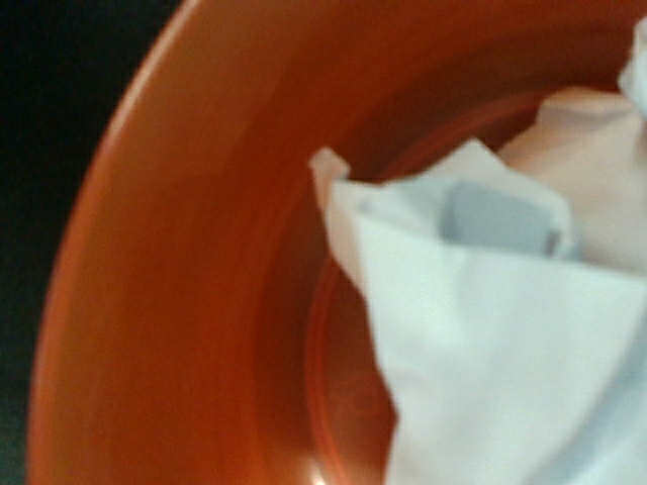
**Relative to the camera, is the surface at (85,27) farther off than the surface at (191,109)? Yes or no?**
yes

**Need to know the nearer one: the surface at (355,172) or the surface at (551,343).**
the surface at (551,343)

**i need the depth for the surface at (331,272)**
about 0.092 meters

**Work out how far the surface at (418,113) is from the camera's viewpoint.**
about 0.088 meters

